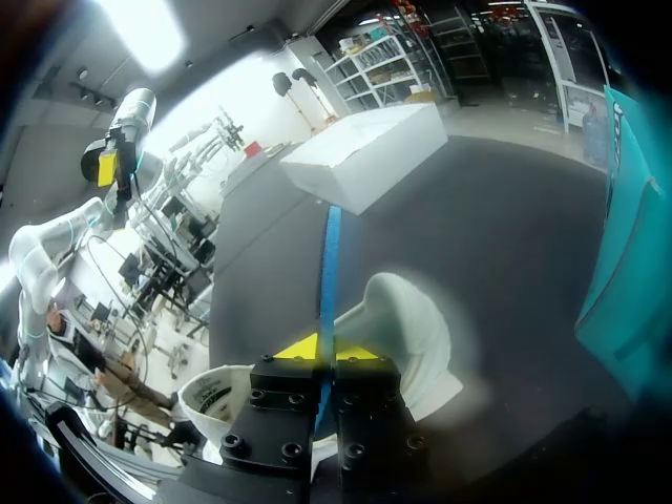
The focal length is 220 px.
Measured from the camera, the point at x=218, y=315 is 42.0 centimeters away.
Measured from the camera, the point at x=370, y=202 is 38.2 centimeters away.
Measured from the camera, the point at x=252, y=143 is 346.2 centimeters away.
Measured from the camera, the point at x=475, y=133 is 176.9 centimeters away.
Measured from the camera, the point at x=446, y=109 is 233.6 centimeters away.
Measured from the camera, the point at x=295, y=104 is 381.8 centimeters away.
